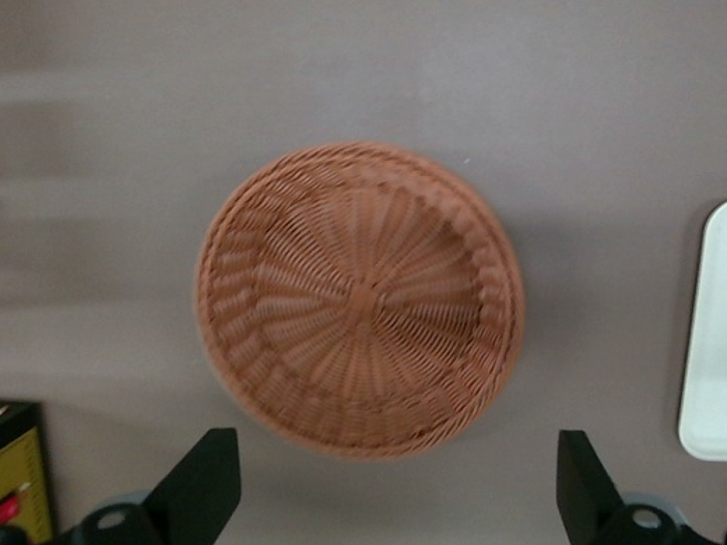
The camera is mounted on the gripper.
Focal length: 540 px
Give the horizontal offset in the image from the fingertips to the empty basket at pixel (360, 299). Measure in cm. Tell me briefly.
Roughly 6.5cm left.
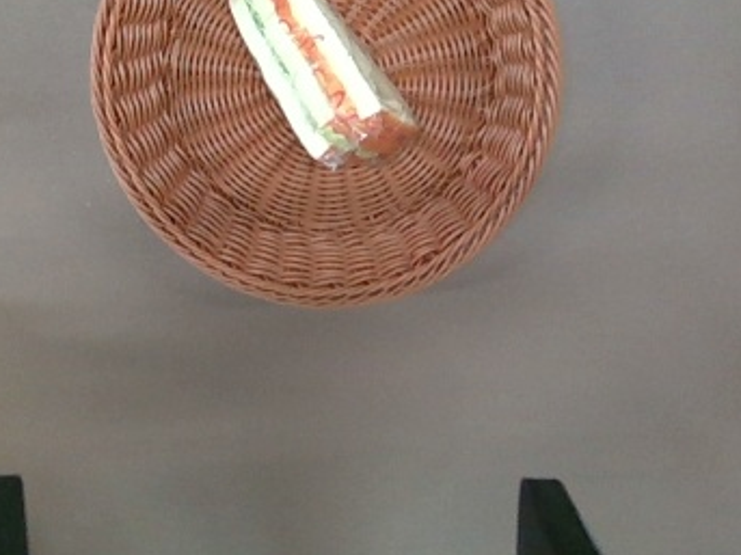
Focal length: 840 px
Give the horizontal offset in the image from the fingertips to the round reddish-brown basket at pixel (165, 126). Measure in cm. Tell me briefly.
Roughly 10.5cm left.
